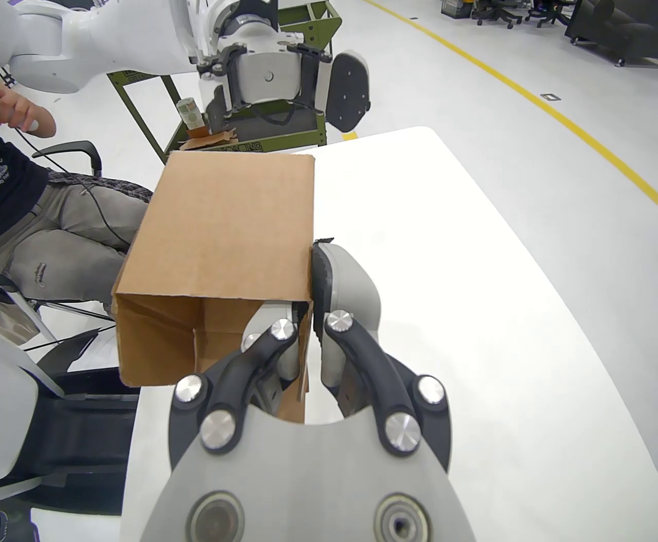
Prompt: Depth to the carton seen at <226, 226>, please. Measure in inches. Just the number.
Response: 4.3

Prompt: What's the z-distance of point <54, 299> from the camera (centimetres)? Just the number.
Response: 60.3

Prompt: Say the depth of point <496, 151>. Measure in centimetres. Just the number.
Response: 134.4

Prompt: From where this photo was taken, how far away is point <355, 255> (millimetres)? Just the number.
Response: 406

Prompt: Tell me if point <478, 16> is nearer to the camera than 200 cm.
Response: No

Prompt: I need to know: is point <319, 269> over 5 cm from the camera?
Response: Yes

